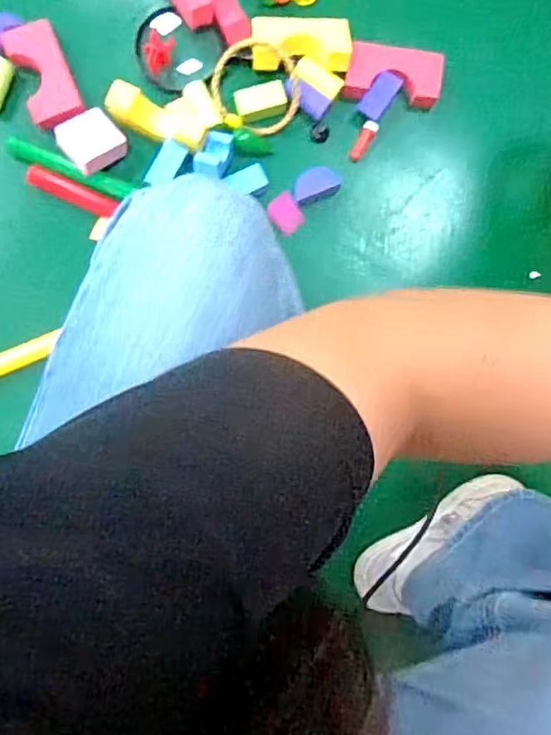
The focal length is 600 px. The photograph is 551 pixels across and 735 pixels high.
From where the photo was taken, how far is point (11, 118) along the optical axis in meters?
0.92

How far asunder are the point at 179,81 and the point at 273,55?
0.510 feet

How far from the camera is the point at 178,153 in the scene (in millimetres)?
864

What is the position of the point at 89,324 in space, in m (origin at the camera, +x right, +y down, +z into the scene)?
(-0.120, -0.028, 0.387)

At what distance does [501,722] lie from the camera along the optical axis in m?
0.39

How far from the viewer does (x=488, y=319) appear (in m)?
0.23

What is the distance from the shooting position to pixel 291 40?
2.783ft

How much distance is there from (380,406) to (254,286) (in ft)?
0.65

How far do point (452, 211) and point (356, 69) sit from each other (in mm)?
263

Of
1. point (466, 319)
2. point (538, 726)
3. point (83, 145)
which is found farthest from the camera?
point (83, 145)

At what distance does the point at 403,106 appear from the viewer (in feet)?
2.92

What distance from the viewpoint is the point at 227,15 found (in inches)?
34.35

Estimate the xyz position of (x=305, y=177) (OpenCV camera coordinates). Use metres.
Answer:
(0.045, -0.285, 0.882)

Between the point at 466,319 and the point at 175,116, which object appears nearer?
the point at 466,319

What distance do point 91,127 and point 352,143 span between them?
0.39 m

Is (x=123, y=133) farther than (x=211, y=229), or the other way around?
(x=123, y=133)

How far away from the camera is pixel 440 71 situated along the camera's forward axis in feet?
2.88

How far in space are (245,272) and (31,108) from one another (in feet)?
2.19

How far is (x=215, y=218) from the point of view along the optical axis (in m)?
0.38

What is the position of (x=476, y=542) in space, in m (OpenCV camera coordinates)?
(0.221, 0.191, 0.682)

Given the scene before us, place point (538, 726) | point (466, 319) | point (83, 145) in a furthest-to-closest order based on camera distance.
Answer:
point (83, 145)
point (538, 726)
point (466, 319)

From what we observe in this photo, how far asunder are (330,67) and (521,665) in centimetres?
79.2

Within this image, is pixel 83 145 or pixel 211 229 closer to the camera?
pixel 211 229
